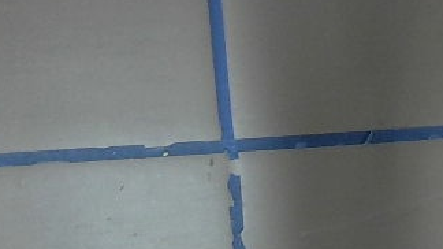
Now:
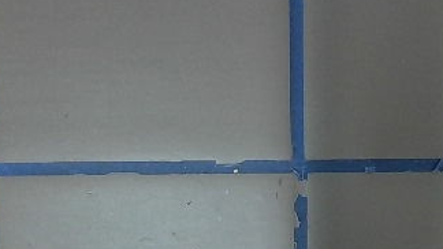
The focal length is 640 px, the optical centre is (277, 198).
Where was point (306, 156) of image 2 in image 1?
[236, 135]
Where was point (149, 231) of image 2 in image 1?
[84, 218]
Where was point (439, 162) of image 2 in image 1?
[369, 134]
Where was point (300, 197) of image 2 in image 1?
[232, 176]
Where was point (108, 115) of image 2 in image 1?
[30, 104]
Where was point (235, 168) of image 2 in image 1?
[165, 152]
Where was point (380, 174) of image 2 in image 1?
[311, 149]
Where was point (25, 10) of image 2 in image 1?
out of view
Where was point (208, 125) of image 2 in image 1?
[133, 109]
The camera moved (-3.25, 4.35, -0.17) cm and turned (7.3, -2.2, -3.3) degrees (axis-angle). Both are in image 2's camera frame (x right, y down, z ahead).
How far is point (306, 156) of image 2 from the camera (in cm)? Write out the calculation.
Match in image 1: (236, 135)
Lens distortion: small
Without the rotation = (236, 135) rotated by (-7.3, 2.2, 3.3) degrees = (262, 215)
Parallax in y = 215 - 156 = 59 px
Pixels from centre = 215 - 198 = 17 px
Depth = (focal length * move down - pixels from centre * move ahead) / parallax = (640 * 4.35 - 17 * (-0.17)) / 59 = (2784 - (-2.89)) / 59 = 2786.89 / 59 = 47.2 cm
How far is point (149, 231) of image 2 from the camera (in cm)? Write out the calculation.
Match in image 1: (84, 218)
Lens distortion: small
Without the rotation = (84, 218) rotated by (-7.3, 2.2, 3.3) degrees = (105, 289)
Parallax in y = 289 - 231 = 58 px
Pixels from centre = 289 - 198 = 91 px
Depth = (focal length * move down - pixels from centre * move ahead) / parallax = (640 * 4.35 - 91 * (-0.17)) / 58 = (2784 - (-15.47)) / 58 = 2799.47 / 58 = 48.3 cm
